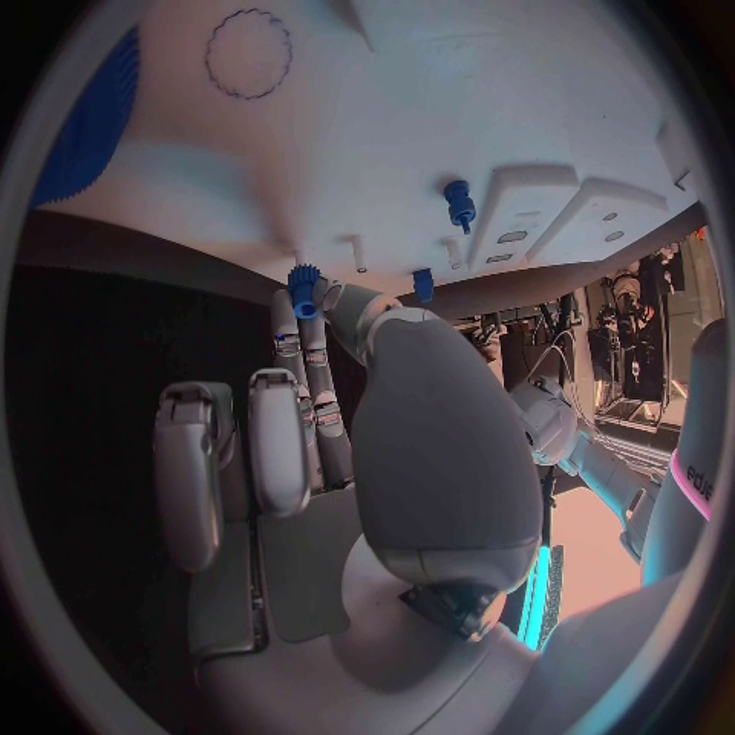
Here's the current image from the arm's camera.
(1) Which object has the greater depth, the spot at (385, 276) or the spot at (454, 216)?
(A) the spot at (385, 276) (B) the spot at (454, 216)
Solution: (A) the spot at (385, 276)
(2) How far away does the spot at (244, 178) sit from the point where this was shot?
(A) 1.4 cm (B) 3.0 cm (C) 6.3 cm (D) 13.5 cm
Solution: (C) 6.3 cm
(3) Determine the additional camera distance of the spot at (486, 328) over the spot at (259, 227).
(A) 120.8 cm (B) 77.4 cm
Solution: (A) 120.8 cm
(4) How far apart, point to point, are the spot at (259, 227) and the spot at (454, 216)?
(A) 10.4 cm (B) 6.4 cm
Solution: (A) 10.4 cm
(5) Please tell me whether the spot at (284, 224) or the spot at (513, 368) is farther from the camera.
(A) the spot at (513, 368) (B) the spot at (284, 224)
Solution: (A) the spot at (513, 368)
